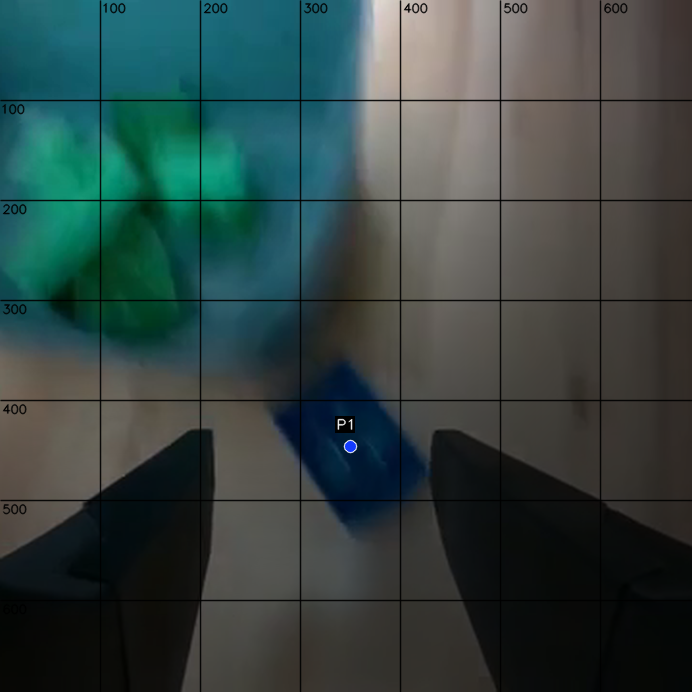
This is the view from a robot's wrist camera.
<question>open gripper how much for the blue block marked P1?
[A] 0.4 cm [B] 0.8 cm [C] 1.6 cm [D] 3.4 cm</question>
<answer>D</answer>
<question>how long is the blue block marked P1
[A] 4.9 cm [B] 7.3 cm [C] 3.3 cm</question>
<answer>A</answer>
